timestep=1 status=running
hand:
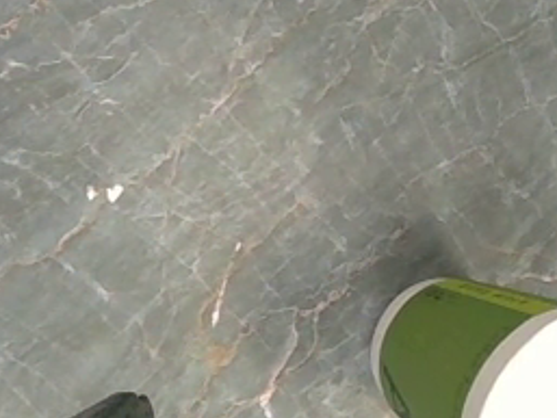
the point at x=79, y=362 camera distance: 35cm
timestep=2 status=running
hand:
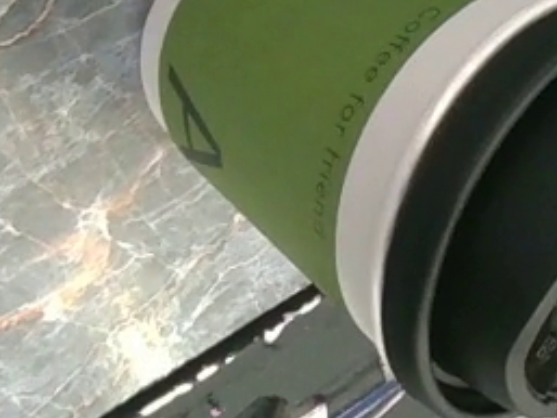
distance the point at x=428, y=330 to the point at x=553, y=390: 3cm
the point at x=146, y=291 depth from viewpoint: 28cm
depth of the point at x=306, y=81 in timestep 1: 36cm
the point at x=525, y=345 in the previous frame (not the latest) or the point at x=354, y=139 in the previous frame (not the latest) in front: The point at x=525, y=345 in the previous frame (not the latest)
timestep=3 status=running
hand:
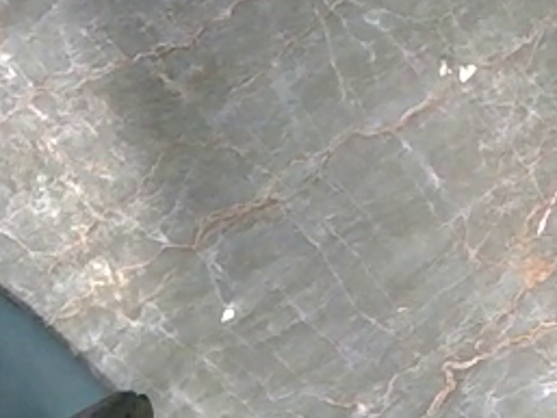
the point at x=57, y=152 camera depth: 30cm
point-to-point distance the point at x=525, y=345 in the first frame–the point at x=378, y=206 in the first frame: 11cm
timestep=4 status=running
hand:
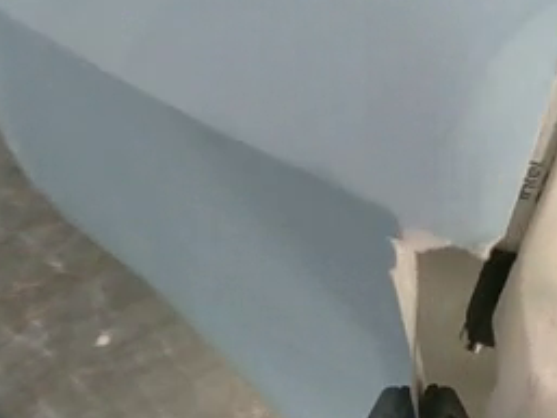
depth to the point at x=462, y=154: 12cm
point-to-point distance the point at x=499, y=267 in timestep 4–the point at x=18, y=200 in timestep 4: 26cm
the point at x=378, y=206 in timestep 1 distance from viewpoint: 38cm
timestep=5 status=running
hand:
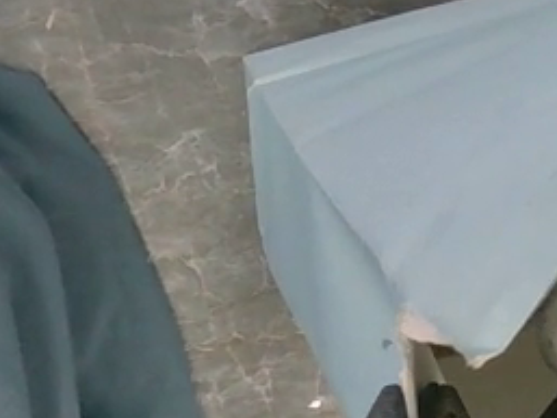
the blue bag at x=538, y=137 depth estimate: 13cm
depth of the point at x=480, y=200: 13cm
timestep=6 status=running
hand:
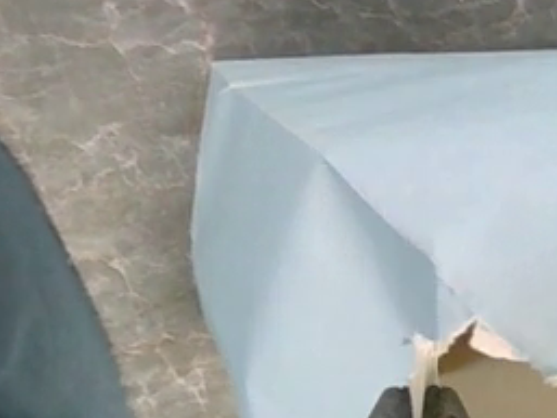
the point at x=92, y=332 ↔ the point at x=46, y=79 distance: 9cm
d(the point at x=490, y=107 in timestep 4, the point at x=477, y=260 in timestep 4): 2cm
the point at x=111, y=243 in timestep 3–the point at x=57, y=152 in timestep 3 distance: 3cm
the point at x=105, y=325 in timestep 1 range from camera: 35cm
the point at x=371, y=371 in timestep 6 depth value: 14cm
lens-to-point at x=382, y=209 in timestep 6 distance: 14cm
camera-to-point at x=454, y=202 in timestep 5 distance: 13cm
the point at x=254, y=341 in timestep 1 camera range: 37cm
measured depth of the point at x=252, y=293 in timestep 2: 30cm
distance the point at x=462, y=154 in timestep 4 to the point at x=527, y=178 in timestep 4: 1cm
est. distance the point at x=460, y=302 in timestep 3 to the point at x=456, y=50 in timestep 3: 9cm
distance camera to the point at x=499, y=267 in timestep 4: 12cm
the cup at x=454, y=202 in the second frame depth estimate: 15cm
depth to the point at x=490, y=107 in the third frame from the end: 12cm
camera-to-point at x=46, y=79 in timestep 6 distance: 35cm
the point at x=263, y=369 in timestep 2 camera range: 32cm
